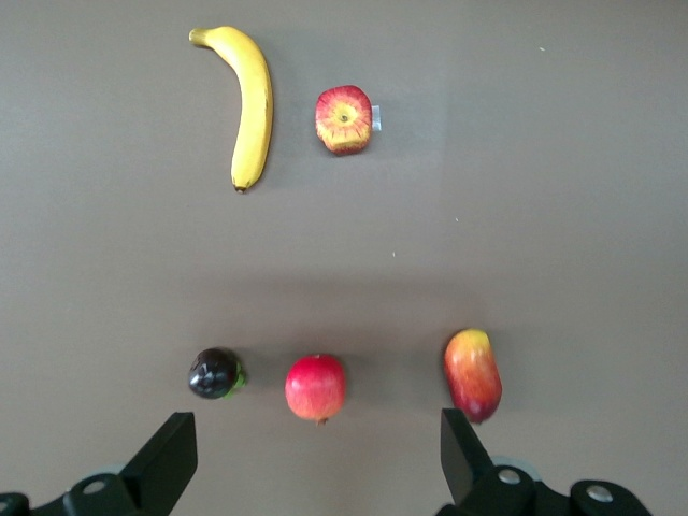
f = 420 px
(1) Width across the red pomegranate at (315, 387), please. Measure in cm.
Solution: 7.4 centimetres
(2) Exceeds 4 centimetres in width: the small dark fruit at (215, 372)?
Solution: yes
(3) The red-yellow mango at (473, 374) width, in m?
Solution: 0.064 metres
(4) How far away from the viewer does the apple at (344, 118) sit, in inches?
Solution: 17.7 inches
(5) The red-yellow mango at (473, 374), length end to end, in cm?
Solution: 11.2 centimetres
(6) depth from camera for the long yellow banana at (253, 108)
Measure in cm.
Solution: 47.0 centimetres
